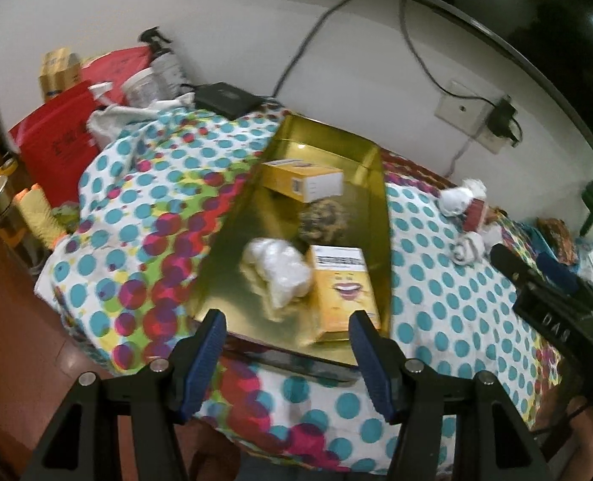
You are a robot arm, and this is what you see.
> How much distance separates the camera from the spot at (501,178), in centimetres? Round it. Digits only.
45
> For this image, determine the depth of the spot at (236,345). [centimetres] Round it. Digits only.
18
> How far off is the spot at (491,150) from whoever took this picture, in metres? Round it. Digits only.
0.42
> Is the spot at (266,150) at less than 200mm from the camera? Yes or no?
No.
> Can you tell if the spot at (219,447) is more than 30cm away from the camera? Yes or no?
Yes.
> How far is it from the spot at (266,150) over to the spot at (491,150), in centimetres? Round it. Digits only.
47
